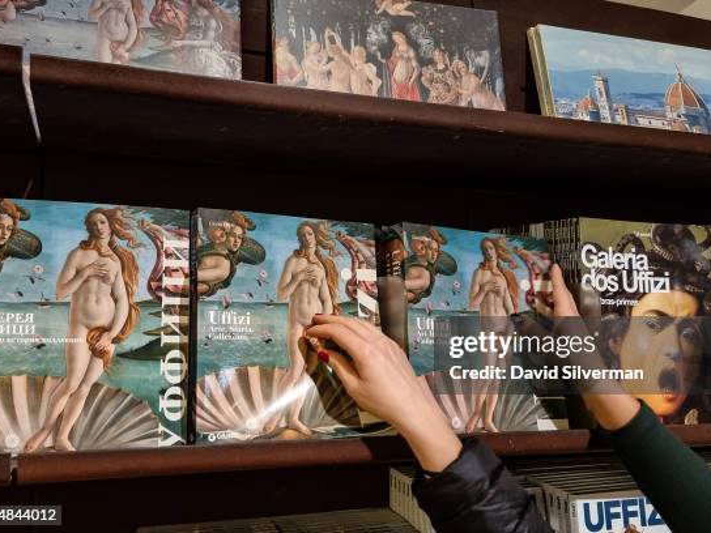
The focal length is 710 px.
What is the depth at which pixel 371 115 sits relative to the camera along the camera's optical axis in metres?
0.94

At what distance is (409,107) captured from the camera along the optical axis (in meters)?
0.96

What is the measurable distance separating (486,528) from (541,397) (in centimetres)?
29

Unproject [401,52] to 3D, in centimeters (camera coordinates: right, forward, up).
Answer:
(8, 118, 36)

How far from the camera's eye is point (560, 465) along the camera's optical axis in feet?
4.01

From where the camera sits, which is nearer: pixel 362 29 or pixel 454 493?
pixel 454 493

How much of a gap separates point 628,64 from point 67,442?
1.14 meters

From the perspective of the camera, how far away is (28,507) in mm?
1101

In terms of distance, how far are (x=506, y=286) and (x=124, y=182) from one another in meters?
0.66

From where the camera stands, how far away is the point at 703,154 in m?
1.09

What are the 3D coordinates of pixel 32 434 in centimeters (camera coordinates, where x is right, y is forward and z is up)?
(-39, 86, -20)

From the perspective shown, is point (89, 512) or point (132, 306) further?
point (89, 512)

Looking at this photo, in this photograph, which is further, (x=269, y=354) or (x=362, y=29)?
(x=362, y=29)

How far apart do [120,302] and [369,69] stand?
535 mm

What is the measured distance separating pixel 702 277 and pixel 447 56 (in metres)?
0.57

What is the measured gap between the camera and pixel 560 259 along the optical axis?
1.17 metres

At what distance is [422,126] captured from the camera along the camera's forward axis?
0.97 meters

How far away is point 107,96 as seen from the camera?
862 mm

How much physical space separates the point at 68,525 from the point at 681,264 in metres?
1.08

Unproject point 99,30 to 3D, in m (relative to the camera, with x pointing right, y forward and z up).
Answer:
(-0.37, 1.01, 0.34)

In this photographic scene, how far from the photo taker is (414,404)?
35.7 inches
